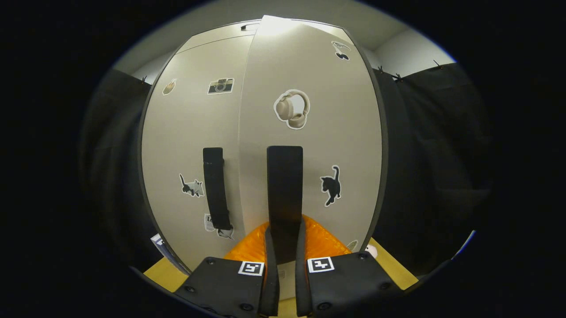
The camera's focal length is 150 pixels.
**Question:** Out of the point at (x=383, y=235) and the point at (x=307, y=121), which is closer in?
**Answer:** The point at (x=307, y=121).

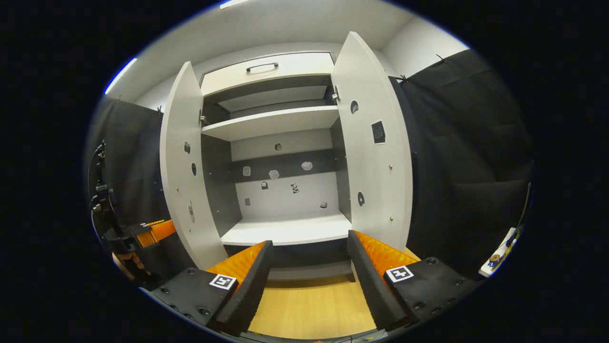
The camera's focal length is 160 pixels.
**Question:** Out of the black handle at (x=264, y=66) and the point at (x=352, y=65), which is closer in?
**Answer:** The point at (x=352, y=65).

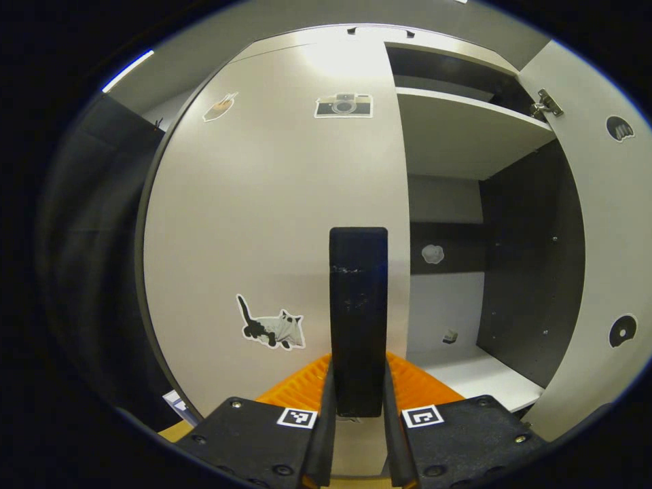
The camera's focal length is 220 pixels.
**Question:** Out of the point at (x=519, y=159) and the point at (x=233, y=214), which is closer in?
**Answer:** The point at (x=233, y=214).

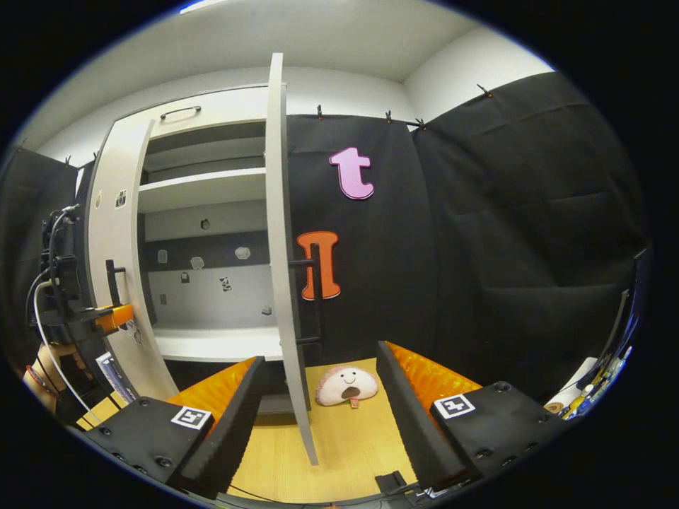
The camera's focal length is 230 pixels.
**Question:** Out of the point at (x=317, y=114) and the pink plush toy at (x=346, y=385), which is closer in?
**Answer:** The pink plush toy at (x=346, y=385).

